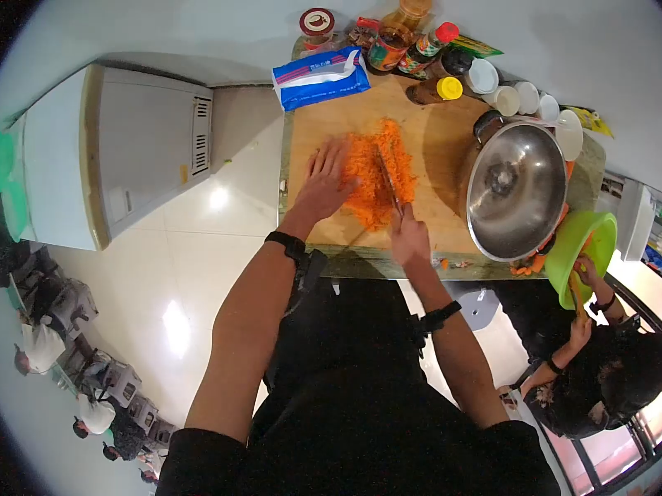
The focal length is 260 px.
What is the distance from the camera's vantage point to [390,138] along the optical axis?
48.4 centimetres

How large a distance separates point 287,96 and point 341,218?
0.942ft

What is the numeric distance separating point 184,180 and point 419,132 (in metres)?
0.963

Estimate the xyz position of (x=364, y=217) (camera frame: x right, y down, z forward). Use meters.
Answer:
(0.073, -0.067, 0.557)

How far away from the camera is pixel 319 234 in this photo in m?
0.599

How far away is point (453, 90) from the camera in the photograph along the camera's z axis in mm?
316

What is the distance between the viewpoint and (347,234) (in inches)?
23.33

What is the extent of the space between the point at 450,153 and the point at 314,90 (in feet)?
1.103

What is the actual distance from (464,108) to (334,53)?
32.0 centimetres

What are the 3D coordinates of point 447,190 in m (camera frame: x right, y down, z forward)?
(0.280, -0.140, 0.560)

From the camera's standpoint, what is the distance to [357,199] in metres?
0.526

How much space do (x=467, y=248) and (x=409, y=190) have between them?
0.280m

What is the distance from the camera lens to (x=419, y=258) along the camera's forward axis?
0.466 metres

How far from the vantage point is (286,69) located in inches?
14.86

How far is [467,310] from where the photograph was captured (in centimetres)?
115.3

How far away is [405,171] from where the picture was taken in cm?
50.9

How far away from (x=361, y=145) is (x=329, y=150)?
69 millimetres

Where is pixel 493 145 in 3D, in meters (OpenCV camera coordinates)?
(0.401, -0.255, 0.502)
